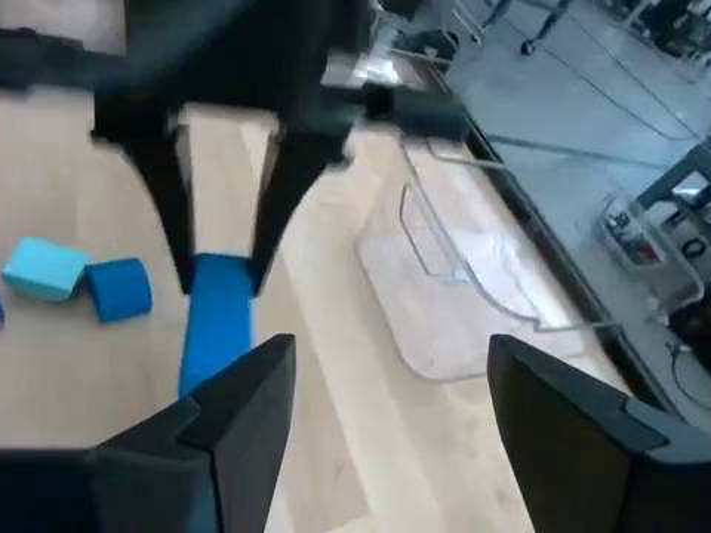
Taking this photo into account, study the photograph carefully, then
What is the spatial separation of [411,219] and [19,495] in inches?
17.67

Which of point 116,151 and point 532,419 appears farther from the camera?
point 116,151

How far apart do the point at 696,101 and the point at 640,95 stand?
704 mm

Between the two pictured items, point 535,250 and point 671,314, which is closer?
point 535,250

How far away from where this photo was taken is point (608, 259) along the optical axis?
2.475 metres

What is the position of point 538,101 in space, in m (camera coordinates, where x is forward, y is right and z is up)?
(3.420, 1.294, 1.170)

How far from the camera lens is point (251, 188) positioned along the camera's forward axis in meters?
0.407

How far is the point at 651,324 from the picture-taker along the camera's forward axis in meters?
2.283

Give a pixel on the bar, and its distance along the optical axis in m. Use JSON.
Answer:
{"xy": [215, 348], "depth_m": 0.169}

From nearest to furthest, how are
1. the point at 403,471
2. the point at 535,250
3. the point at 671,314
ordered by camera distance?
the point at 403,471
the point at 535,250
the point at 671,314

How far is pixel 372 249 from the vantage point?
16.63 inches

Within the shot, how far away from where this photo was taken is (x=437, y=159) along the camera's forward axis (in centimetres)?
55.2

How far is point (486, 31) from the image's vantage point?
3.907 meters

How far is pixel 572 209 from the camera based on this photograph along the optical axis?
2647mm

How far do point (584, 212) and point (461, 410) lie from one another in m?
2.655

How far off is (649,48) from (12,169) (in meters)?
6.262

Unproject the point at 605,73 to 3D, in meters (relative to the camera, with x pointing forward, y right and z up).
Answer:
(4.461, 2.306, 1.788)

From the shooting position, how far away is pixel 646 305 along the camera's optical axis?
2356mm
